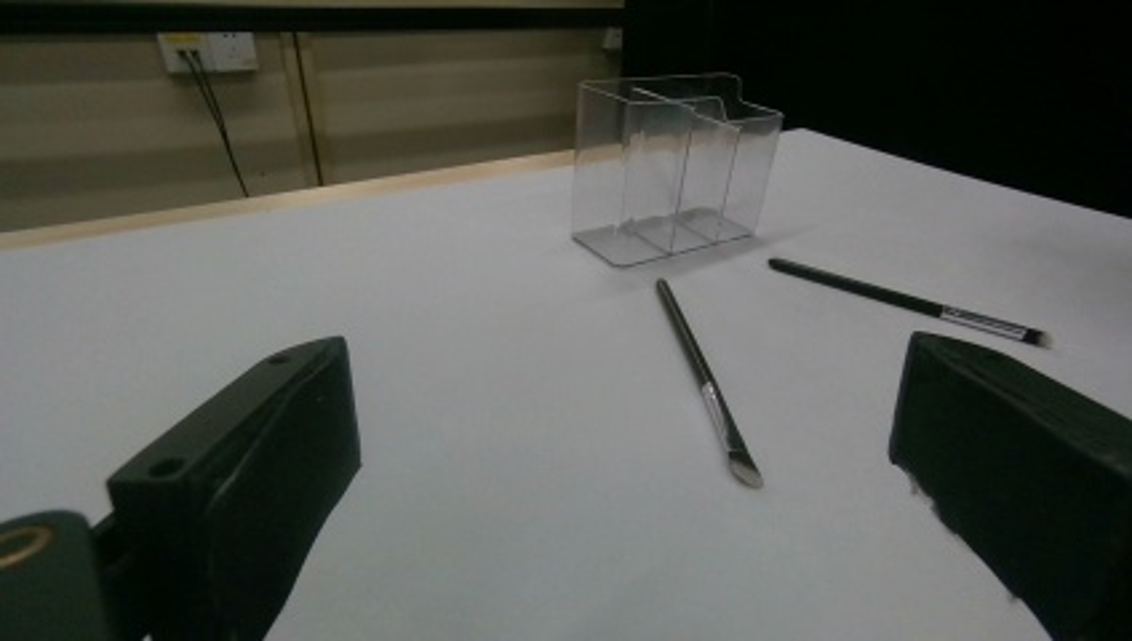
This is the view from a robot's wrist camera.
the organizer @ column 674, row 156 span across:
0.130 m
